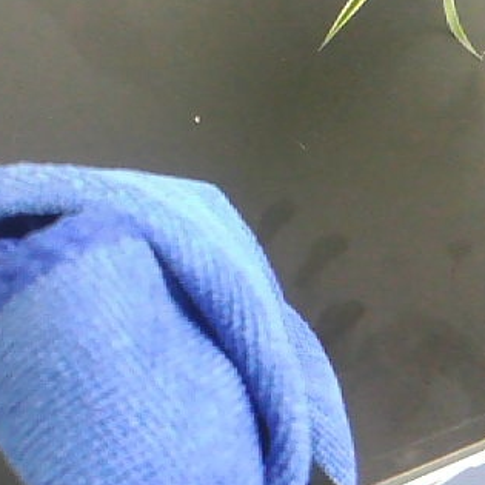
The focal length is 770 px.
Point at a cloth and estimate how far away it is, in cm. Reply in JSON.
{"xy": [160, 401], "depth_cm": 8.1}
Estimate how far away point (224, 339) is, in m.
0.092
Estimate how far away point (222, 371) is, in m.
0.090
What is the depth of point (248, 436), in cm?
9.0
